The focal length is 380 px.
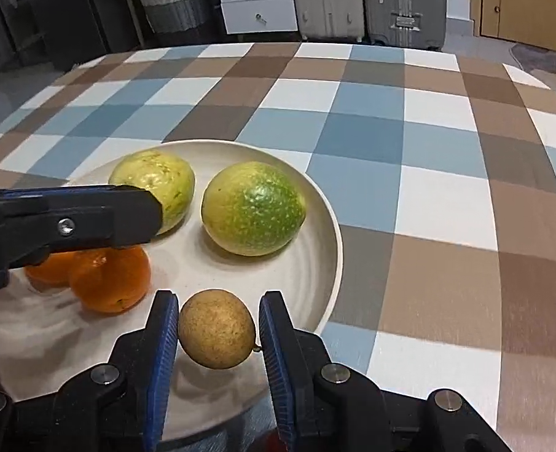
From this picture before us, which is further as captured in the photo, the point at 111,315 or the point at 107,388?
the point at 111,315

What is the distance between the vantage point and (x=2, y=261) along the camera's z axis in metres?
0.066

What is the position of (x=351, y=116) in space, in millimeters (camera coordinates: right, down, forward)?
(65, -91, 308)

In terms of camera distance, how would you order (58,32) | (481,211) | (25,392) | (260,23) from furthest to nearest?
(58,32) > (260,23) > (481,211) > (25,392)

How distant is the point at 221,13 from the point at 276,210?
1.776 metres

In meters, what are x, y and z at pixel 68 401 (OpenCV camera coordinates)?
(-0.041, 0.037, 0.063)

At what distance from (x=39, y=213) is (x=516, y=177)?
286mm

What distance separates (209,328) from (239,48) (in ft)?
1.448

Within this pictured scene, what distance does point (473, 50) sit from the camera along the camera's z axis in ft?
4.975

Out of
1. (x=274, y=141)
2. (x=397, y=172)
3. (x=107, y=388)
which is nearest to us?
(x=107, y=388)

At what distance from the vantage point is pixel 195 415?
13.9 cm

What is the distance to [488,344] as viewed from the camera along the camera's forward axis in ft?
0.517

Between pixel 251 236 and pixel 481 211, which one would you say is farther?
pixel 481 211

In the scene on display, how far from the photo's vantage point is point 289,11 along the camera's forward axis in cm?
147.3

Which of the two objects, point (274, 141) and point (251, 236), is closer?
point (251, 236)

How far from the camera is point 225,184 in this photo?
18.3 centimetres

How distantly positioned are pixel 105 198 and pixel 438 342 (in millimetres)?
156

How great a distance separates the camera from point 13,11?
71.00 inches

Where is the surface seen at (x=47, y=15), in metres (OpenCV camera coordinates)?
(-1.327, -1.270, 1.679)

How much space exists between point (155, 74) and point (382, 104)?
0.283 m

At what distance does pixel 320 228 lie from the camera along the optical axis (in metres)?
0.195

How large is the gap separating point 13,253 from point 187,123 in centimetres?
27.7

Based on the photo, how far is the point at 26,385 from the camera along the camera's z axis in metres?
0.138
